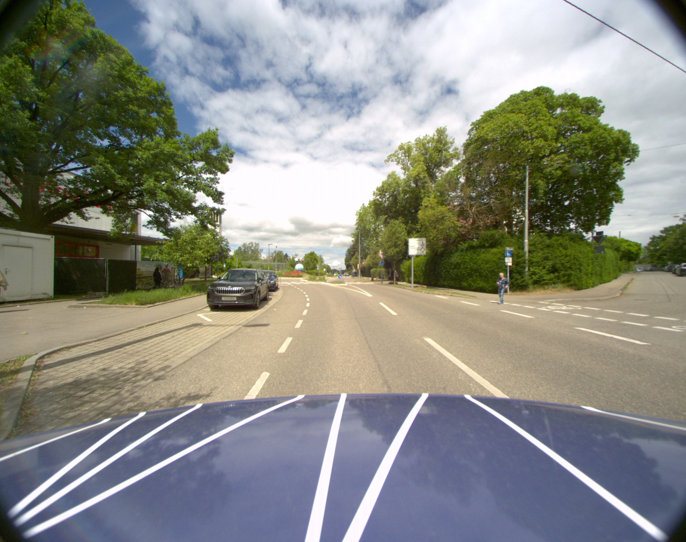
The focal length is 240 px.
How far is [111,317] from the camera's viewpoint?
798 centimetres

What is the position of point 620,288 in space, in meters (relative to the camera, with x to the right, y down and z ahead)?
(21.09, 1.09, 18.38)

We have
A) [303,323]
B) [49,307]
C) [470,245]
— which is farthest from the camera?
[470,245]

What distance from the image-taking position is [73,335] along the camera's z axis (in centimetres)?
591

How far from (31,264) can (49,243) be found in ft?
3.76

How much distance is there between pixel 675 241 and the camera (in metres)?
79.0

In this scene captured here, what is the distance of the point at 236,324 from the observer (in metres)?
7.68

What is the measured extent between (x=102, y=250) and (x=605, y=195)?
4491 cm

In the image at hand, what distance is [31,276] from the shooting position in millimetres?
10048

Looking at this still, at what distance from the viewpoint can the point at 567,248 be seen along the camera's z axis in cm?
1634

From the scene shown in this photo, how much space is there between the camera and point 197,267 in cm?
1353

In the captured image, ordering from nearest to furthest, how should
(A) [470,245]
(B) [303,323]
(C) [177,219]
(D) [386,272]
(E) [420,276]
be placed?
(B) [303,323] < (C) [177,219] < (A) [470,245] < (E) [420,276] < (D) [386,272]

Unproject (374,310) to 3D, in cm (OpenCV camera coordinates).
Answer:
(122, 149, 989)

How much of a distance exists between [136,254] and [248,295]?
31.1 m

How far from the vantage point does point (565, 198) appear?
18562mm

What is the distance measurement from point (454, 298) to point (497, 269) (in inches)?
157

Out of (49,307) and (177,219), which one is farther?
(177,219)

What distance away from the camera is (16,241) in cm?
957

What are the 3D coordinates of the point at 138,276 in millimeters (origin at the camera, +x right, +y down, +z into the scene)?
(-12829, 159, 15026)

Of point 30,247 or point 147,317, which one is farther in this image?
point 30,247

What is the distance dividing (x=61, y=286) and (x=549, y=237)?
31920 mm

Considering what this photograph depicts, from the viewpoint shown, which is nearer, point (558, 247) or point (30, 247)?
point (30, 247)

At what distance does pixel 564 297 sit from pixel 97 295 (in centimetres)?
2550
